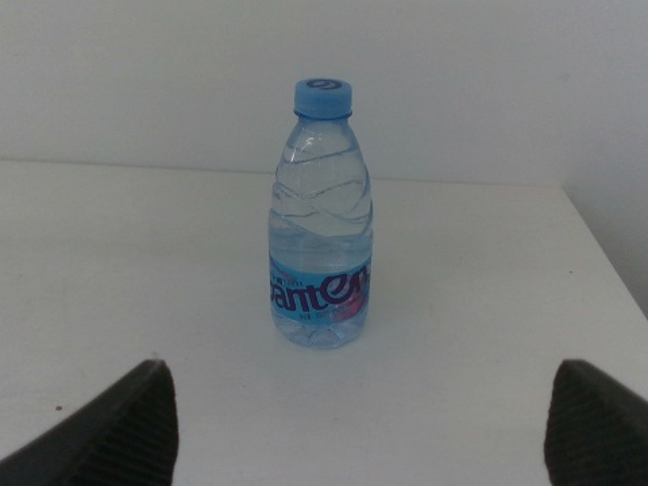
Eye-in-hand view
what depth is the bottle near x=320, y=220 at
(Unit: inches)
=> 13.6 inches, roughly.
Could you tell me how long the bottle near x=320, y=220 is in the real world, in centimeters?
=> It's about 16.5 centimeters long.
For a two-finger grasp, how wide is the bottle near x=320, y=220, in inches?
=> About 2.4 inches across.
